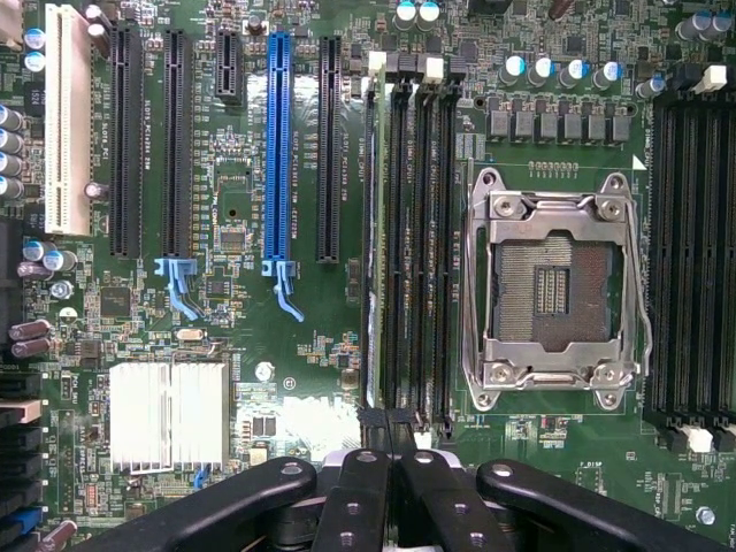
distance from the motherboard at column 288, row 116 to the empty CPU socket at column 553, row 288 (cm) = 13
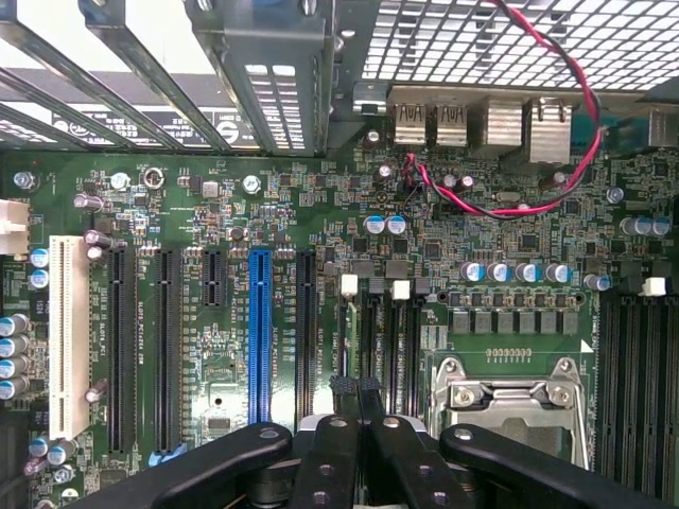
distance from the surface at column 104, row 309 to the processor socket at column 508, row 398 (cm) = 19
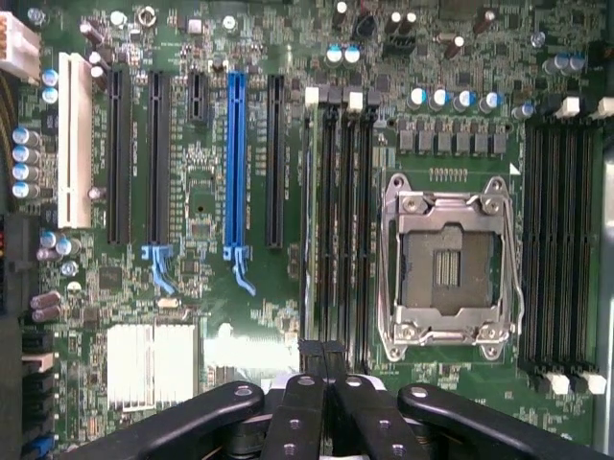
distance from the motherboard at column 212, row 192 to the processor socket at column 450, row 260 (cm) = 14
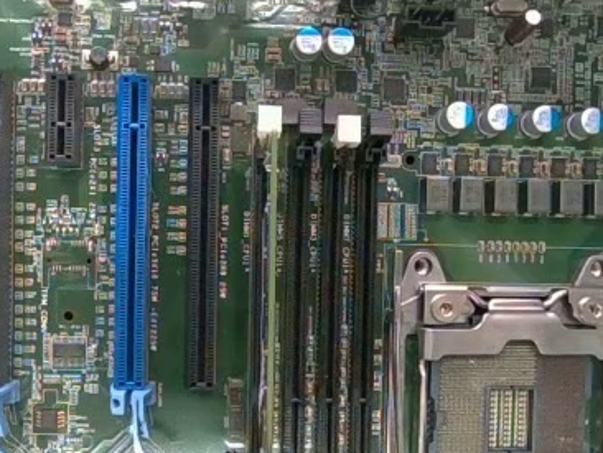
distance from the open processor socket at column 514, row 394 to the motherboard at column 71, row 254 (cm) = 14
